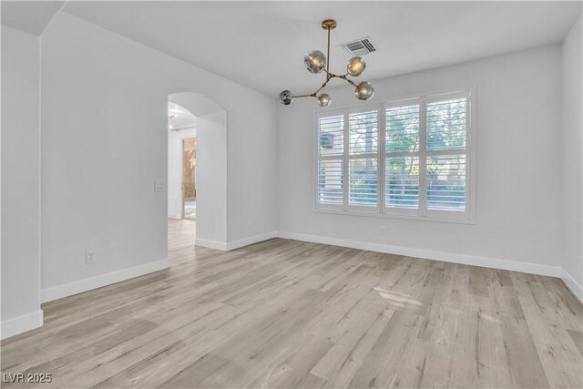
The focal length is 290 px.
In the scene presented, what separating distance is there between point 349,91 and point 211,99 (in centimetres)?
240

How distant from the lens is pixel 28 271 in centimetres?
227

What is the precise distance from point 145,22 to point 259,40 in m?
1.23

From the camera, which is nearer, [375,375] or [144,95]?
[375,375]

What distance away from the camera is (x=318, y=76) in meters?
4.64

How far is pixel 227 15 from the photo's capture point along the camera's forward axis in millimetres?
2920

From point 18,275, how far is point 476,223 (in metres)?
5.08

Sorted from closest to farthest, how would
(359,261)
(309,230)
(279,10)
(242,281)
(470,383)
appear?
(470,383), (279,10), (242,281), (359,261), (309,230)

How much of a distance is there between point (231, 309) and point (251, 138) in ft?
11.3

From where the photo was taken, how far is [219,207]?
4965 millimetres

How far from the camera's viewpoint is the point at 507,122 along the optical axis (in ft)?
12.6

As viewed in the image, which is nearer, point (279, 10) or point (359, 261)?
point (279, 10)

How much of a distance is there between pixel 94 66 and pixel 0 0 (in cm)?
127

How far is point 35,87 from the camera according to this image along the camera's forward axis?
2273mm

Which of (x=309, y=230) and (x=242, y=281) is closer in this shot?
(x=242, y=281)

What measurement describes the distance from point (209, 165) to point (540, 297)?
486cm

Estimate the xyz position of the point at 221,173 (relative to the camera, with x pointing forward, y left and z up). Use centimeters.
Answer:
(495, 120, 36)

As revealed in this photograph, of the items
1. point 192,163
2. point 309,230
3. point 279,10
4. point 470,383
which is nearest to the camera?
point 470,383

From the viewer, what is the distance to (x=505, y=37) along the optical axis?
3367mm

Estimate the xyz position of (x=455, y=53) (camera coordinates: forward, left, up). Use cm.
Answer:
(379, -217, 187)

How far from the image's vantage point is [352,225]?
5.16 m

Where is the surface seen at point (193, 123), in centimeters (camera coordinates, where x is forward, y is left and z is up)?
(811, 277, 201)

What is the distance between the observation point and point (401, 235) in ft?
15.3
